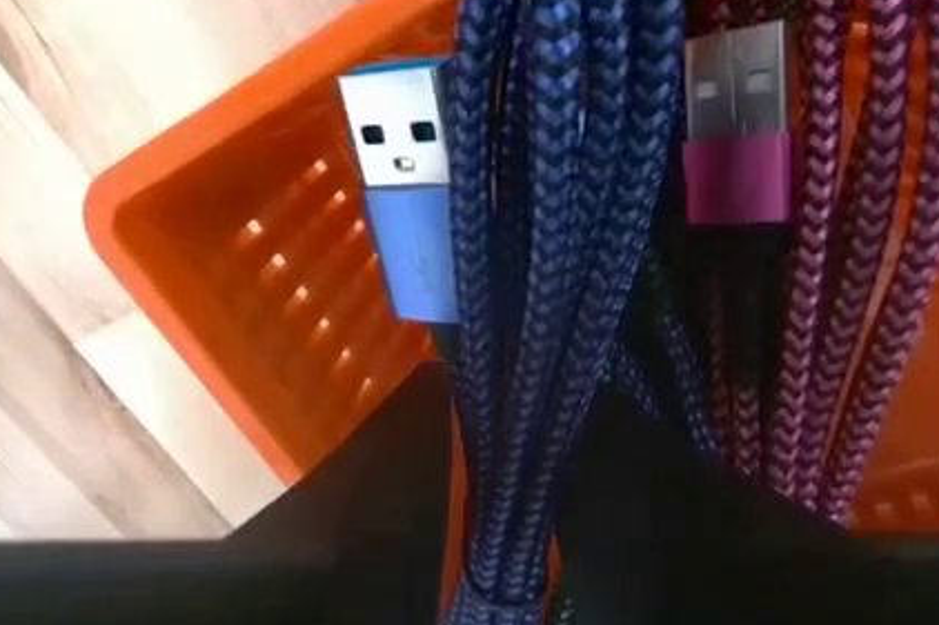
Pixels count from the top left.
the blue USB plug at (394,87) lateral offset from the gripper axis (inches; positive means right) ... -0.6
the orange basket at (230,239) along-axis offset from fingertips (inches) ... 0.5
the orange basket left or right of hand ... left
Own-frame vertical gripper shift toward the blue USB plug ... up
